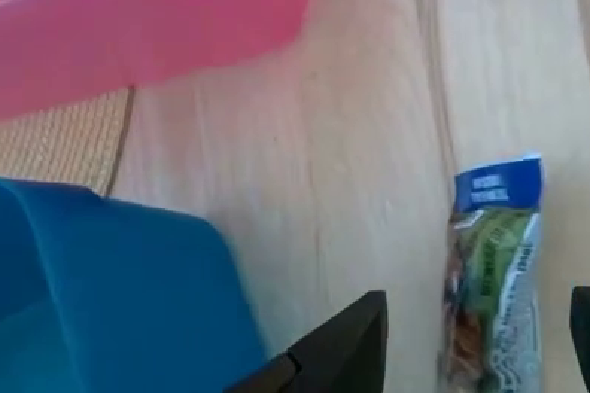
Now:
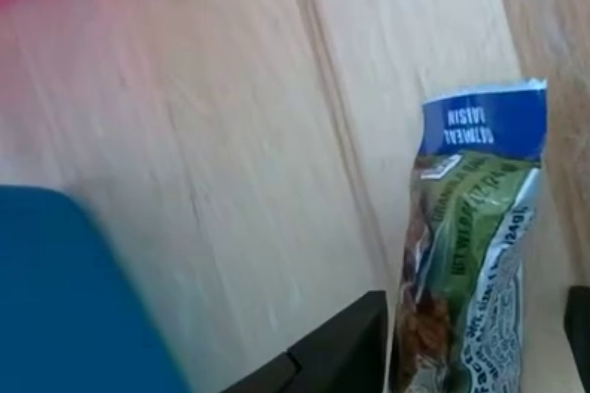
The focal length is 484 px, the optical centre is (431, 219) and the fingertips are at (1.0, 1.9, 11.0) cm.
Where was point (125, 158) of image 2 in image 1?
[265, 200]
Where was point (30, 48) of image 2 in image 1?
[203, 107]
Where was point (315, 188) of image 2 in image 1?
[423, 243]
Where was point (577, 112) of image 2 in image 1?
out of view
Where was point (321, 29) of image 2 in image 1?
[447, 122]
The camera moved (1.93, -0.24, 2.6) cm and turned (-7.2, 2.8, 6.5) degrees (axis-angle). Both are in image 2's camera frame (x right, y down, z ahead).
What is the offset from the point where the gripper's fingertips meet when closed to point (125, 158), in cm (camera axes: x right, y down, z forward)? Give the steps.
Same point in image 1: (265, 200)
Lens distortion: small
Without the rotation = (265, 200) rotated by (7.2, -2.8, -6.5) degrees = (232, 159)
Shift in x = 232 - 125 = 107 px
Pixels from centre = 232 - 431 = -199 px
Depth = (focal length · move right - pixels from centre · move ahead) / shift = (484 · 1.93 - (-199) · 2.6) / 107 = (934.12 - (-517.4)) / 107 = 1451.52 / 107 = 13.6 cm
Right of the camera = (x - centre x) · depth / focal length = (125 - 431) · 13.6 / 484 = -8.6 cm
Down from the camera = (y - centre y) · depth / focal length = (158 - 219) · 13.6 / 484 = -1.7 cm
From the fingertips = (right, down, depth) - fingertips = (-8.6, -1.7, 13.6) - (1.0, 1.9, 11.0) = (-9.6, -3.6, 2.6) cm
Between the fingers? no
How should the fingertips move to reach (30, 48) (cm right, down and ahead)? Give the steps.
Same point in image 1: (203, 107)
Lens distortion: small
Without the rotation = (203, 107) rotated by (7.2, -2.8, -6.5) degrees = (149, 67)
Shift in x = 149 - 30 = 119 px
Pixels from centre = 149 - 431 = -282 px
Depth = (focal length · move right - pixels from centre · move ahead) / shift = (484 · 1.93 - (-282) · 2.6) / 119 = (934.12 - (-733.2)) / 119 = 1667.32 / 119 = 14.0 cm
Right of the camera ≈ -11.8 cm
Down from the camera ≈ -5.0 cm
From the fingertips = (right, down, depth) - fingertips = (-11.8, -5.0, 14.0) - (1.0, 1.9, 11.0) = (-12.8, -6.9, 3.0) cm
Between the fingers? no
